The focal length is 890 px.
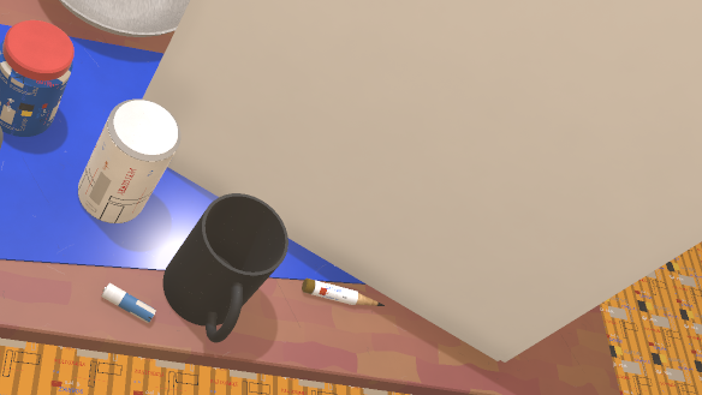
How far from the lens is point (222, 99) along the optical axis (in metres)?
0.814

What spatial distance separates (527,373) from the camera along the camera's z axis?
999 millimetres

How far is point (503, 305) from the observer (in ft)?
2.991

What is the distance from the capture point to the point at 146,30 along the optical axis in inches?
38.38

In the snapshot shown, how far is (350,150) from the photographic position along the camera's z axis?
81.4 centimetres

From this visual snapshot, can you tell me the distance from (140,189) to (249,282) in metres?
0.135

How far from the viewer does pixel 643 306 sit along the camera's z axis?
2437 millimetres

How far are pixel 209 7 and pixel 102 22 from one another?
0.275 meters

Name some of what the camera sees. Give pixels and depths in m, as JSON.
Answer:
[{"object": "jar", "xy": [30, 77], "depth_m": 0.773}, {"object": "mug", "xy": [236, 243], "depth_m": 0.857}, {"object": "marker", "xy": [337, 293], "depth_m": 0.916}, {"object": "battery", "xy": [129, 303], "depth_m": 0.803}]

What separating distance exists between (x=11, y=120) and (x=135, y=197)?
0.461 feet

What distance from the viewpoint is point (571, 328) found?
106.7 cm

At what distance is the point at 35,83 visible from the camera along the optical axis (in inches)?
30.71

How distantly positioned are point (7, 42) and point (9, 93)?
49 mm

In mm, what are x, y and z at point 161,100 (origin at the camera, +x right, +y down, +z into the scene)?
(-181, -93, 840)

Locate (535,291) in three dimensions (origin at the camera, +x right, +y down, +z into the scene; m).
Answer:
(0.181, 0.092, 0.881)
